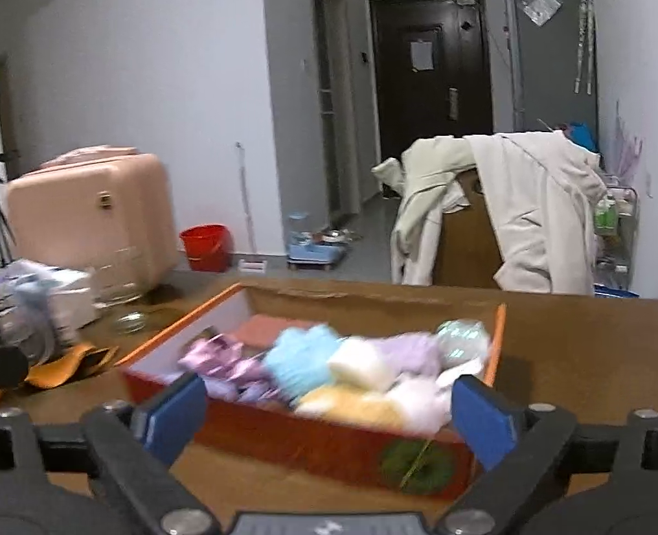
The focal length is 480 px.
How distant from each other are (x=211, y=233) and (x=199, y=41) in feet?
4.25

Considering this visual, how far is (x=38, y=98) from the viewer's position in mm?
3450

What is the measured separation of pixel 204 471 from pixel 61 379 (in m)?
0.27

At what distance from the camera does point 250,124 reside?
114.77 inches

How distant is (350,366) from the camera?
1.317 feet

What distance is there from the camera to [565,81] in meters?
2.56

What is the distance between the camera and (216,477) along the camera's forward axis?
1.227 ft

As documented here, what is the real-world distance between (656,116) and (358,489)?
5.754 feet

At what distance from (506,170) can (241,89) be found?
85.64 inches

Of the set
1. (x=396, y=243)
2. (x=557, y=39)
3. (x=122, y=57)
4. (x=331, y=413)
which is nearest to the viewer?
(x=331, y=413)

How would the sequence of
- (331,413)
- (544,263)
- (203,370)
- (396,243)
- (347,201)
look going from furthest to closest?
(347,201)
(396,243)
(544,263)
(203,370)
(331,413)

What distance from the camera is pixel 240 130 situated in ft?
9.68

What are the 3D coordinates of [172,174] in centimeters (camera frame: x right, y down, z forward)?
(-109.6, -65.1, 321.8)

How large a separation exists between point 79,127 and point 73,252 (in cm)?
327.7

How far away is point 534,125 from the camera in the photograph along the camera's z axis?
2.74 meters

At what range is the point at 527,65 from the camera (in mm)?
2618

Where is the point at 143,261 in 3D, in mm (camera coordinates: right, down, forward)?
(-297, -10, 735)

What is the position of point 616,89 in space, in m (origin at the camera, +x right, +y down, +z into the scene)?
(1.460, -0.909, 2.016)

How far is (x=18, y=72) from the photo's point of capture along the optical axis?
3447 millimetres

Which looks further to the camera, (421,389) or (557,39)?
(557,39)

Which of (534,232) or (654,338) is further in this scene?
(534,232)

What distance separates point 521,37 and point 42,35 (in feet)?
12.23

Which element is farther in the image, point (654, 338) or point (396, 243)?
point (396, 243)
